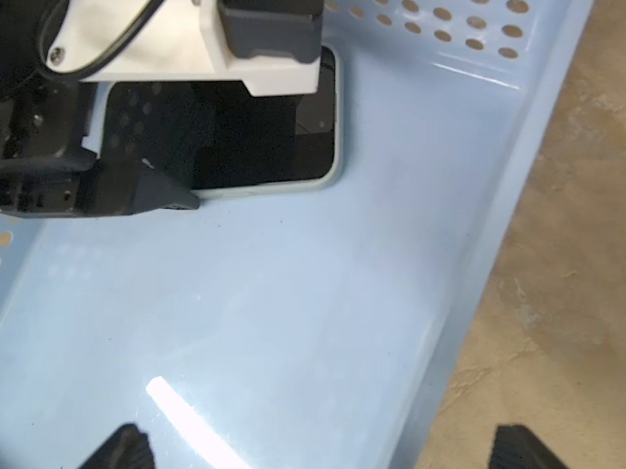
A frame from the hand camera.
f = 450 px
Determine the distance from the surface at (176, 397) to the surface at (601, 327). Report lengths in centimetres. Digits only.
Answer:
20.3
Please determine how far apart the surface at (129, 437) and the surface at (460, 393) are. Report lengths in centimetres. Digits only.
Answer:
15.2
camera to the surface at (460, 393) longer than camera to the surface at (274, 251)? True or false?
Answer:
False.
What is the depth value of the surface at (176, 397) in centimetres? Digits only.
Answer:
24.3
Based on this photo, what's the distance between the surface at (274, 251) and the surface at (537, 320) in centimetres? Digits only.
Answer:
12.7
